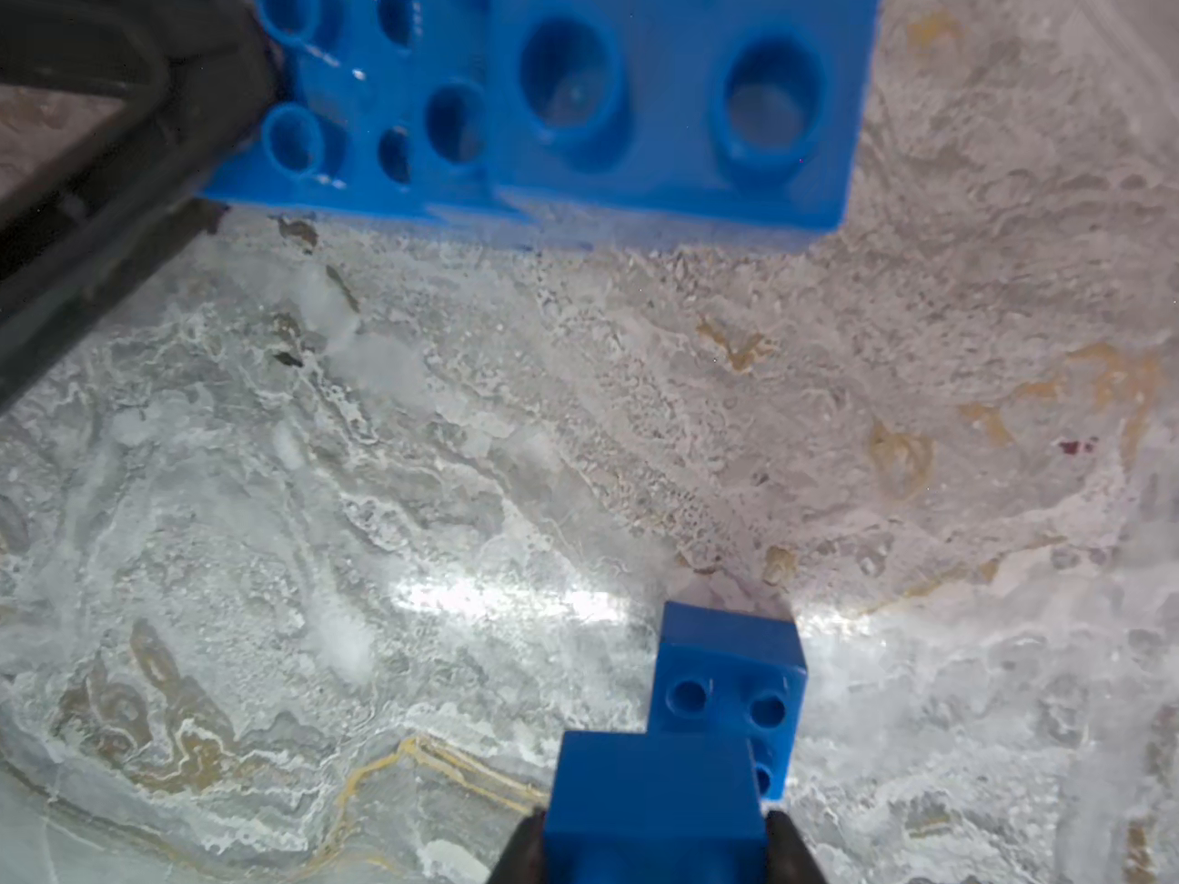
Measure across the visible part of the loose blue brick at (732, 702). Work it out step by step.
Actual size ≈ 3.1 cm
Edge pixels: (653, 689), (800, 714)
Apparent size = √((800 − 653)² + (714 − 689)²) = 149 px
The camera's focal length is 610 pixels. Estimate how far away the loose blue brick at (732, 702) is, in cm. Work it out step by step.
Distance = focal length × actual size / apparent size = 610 × 3.1 / 149 = 12.7 cm
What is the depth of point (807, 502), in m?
0.138
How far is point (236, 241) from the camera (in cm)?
13.5
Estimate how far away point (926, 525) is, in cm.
13.7
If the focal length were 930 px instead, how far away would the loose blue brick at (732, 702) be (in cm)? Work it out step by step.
Distance = focal length × actual size / apparent size = 930 × 3.1 / 149 = 19.3 cm
